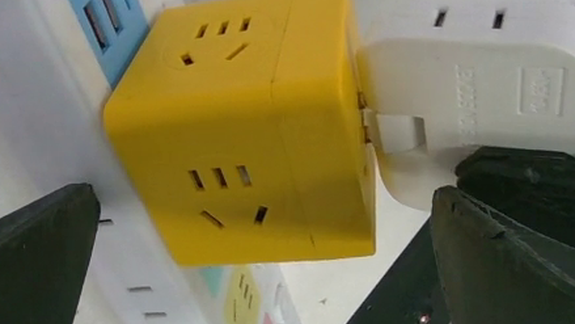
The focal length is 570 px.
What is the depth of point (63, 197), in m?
0.132
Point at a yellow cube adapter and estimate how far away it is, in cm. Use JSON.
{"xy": [232, 114], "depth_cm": 13.0}
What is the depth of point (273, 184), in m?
0.141
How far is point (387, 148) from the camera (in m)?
0.150
